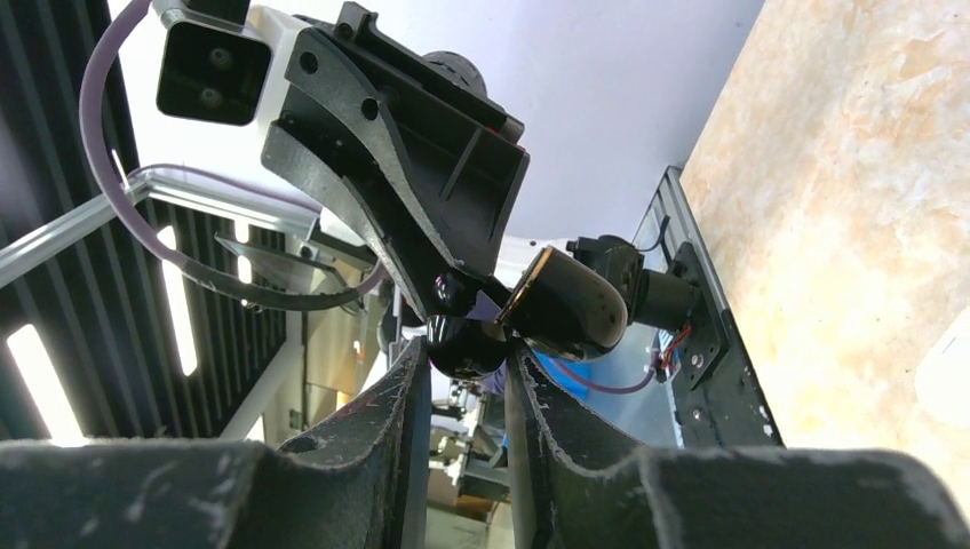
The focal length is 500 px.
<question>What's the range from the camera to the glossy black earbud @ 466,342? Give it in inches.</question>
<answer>5.0 in</answer>
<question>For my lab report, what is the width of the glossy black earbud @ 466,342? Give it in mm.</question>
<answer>21 mm</answer>
